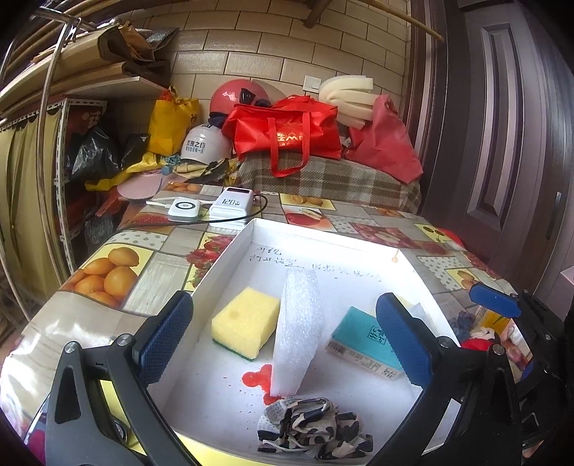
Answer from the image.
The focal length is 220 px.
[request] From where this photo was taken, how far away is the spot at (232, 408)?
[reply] roughly 12 centimeters
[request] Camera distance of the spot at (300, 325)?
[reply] roughly 11 centimeters
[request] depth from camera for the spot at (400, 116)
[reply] roughly 94 centimeters
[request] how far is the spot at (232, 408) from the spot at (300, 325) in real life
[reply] roughly 9 centimeters
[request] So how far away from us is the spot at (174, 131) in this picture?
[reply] roughly 70 centimeters
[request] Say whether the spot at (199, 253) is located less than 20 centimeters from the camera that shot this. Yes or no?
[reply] no
